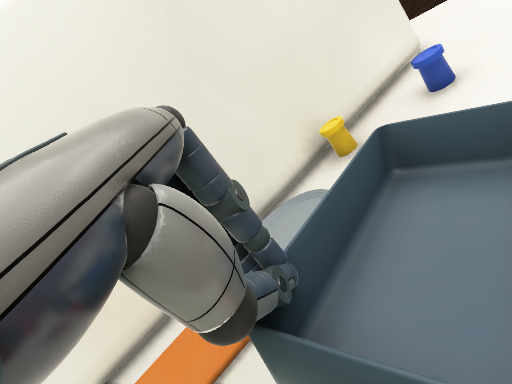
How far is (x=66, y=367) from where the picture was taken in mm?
396

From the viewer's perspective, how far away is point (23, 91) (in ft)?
1.204

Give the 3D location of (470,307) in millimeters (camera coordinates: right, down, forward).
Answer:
(104, 56, 156)

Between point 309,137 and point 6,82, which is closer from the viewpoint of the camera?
point 6,82

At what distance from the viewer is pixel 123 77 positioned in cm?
40.7

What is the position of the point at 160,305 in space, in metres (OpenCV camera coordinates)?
(-0.026, 0.031, 0.089)

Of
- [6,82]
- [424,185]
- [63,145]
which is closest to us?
[63,145]

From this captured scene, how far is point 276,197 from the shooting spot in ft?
1.649

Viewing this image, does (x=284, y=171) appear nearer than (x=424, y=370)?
No

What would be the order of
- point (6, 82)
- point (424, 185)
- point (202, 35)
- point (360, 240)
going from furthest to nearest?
point (202, 35), point (6, 82), point (424, 185), point (360, 240)

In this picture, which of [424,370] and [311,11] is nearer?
[424,370]

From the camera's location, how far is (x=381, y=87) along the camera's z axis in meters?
0.576

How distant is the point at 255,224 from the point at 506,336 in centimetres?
11.8

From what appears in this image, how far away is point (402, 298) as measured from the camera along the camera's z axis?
17.6 cm

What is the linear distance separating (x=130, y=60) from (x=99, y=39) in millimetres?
41

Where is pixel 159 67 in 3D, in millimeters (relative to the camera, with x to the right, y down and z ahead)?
(-127, -164, 424)

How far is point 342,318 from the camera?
0.590ft

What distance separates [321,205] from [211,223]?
125 millimetres

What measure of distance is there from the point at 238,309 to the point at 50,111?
0.386 metres

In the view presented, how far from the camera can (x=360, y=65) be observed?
1.812ft

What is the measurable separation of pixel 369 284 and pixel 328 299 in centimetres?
2.6

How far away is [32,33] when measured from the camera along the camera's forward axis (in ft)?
1.207

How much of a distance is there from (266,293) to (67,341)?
0.073 meters
